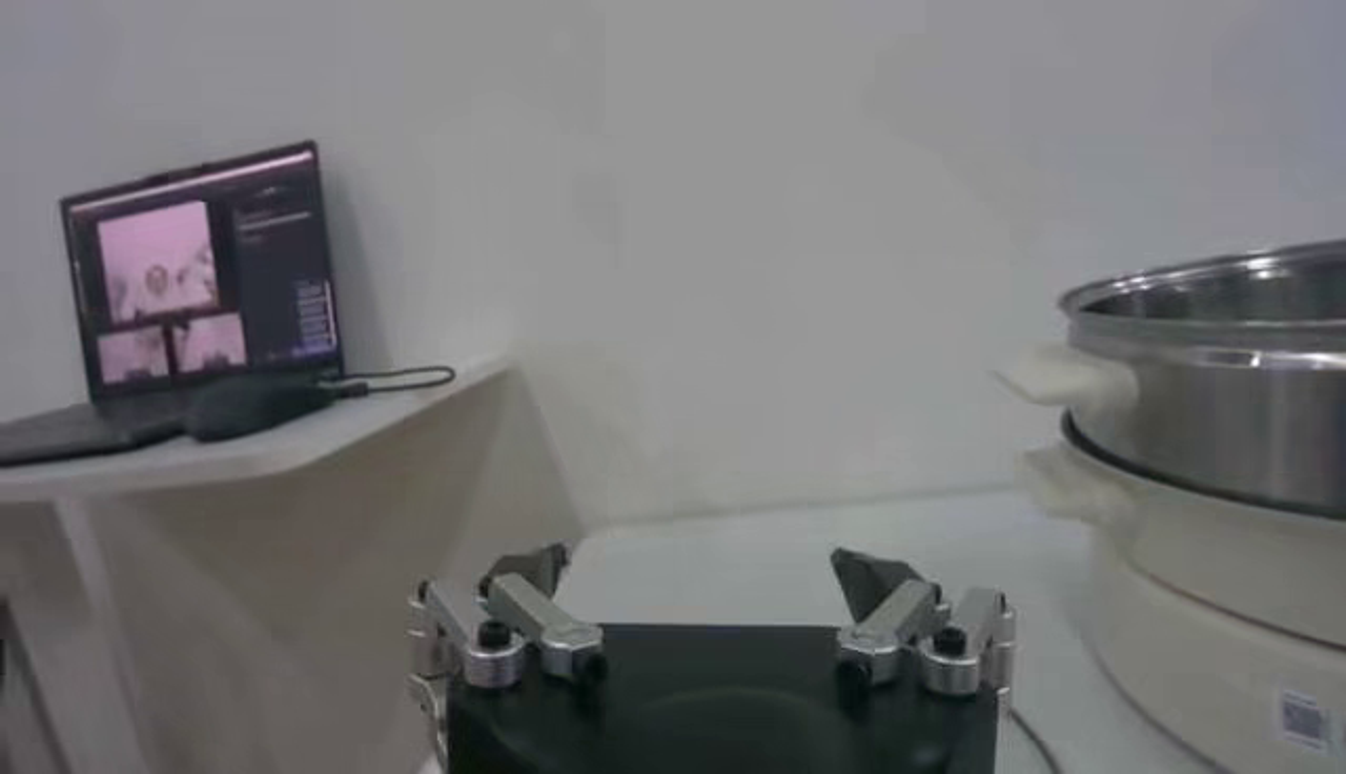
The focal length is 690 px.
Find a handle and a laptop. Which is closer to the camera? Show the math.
Handle: pixel (1058, 375), depth: about 33.6 cm
Laptop: pixel (194, 242), depth: about 77.0 cm
Compare the depths: 33.6 < 77.0
Closer to the camera: handle
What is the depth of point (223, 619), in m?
0.928
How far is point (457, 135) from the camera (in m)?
0.724
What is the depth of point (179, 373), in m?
0.784
